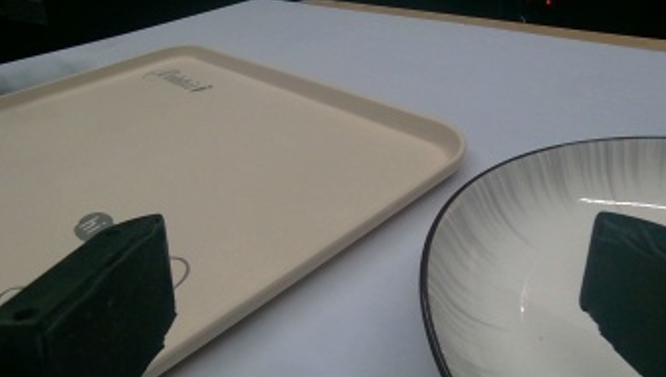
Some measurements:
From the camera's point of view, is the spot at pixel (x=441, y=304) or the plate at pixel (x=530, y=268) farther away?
the plate at pixel (x=530, y=268)
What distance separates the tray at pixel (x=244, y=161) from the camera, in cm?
26.3 cm
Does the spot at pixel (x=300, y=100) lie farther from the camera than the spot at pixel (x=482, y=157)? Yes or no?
yes
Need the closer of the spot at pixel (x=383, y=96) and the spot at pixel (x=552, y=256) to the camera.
the spot at pixel (x=552, y=256)
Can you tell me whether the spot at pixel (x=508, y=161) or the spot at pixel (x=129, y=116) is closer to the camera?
the spot at pixel (x=508, y=161)
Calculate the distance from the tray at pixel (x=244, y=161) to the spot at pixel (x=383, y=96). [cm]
12.5 cm
